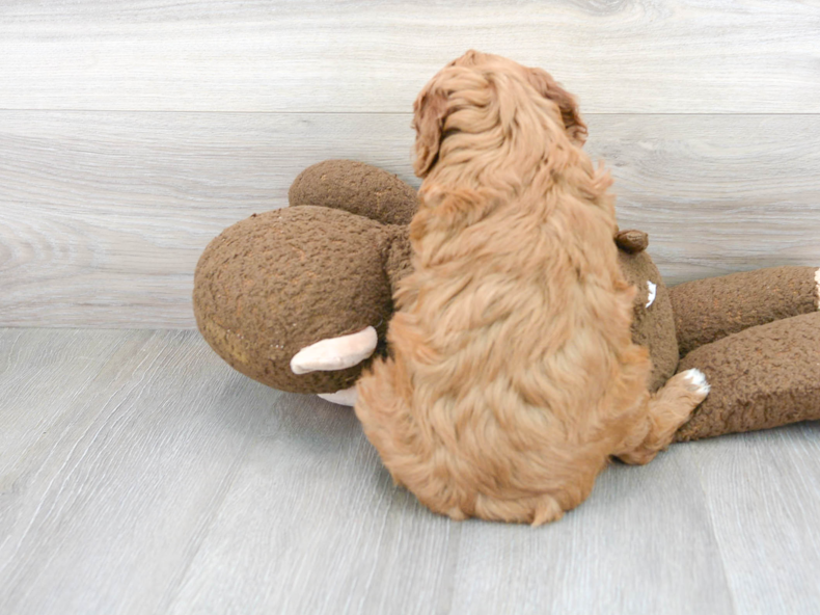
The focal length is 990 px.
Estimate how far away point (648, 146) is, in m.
0.823
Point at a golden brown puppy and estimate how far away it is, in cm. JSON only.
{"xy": [514, 313], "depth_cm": 62.3}
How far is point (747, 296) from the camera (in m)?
0.817
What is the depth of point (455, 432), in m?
0.634
